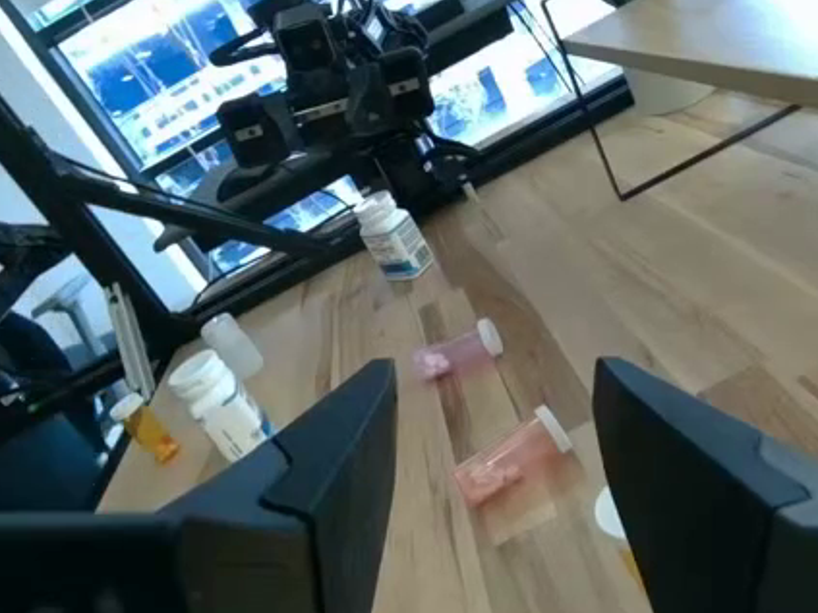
If a robot sorting these two by position mixed up its rule and ordered them left-to-right instead of right-to-left, which comes first, the small white bottle at pixel (x=391, y=236) or the round white cap at pixel (x=130, y=403)? the round white cap
Suppose the small white bottle at pixel (x=391, y=236) was accidentally set down in the round white cap at pixel (x=130, y=403)'s spot. To return it, should it go right or left in this view? right
